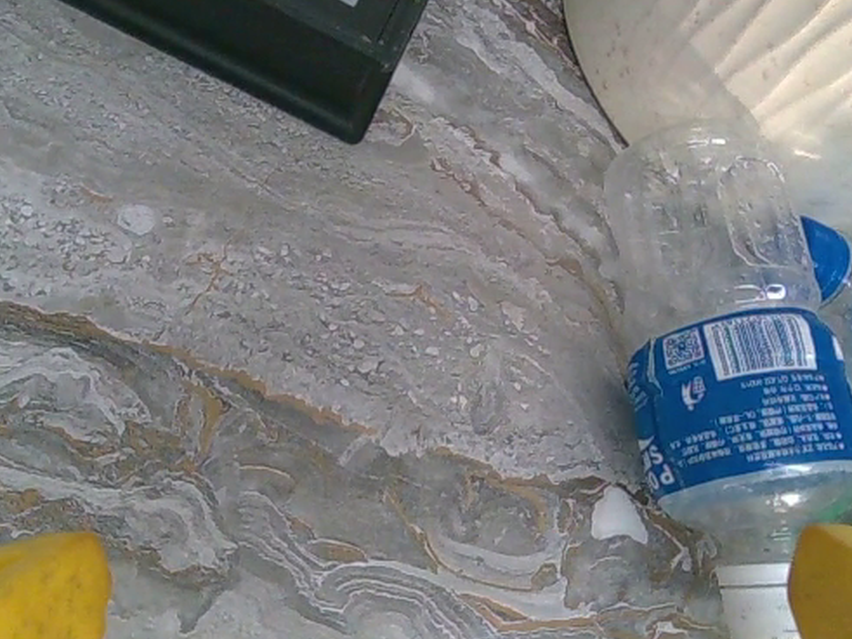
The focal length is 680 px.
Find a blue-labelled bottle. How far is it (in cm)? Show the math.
Position in the image: (752, 445)
Edge pixels: (636, 411), (842, 359)
Size in the image = sqrt((842 - 636)**2 + (411 - 359)**2) = 212 px
Actual size ~ 6.1 cm
Distance = focal length * actual size / size in the image = 680 * 6.1 / 212 = 19.6 cm
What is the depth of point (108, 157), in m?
0.21
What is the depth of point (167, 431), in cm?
18.6
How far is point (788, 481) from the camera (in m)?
0.19
